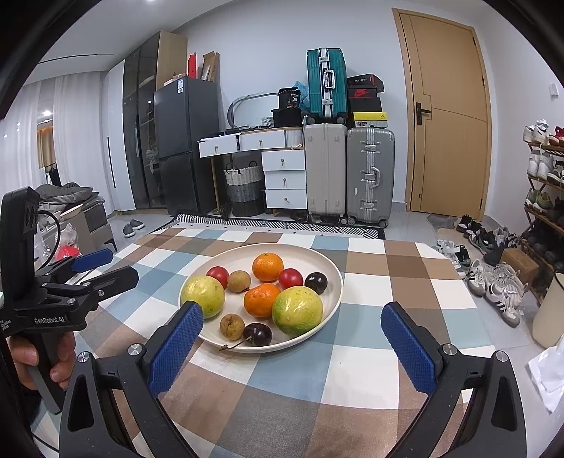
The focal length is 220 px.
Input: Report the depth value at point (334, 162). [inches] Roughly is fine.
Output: 58 in
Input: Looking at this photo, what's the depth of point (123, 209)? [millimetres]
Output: 2519 mm
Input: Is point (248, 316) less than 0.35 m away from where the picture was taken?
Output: Yes
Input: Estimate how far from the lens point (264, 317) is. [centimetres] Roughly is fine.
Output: 22 cm
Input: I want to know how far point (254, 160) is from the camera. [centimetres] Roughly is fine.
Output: 211 cm
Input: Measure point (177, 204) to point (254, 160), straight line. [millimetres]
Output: 941 mm
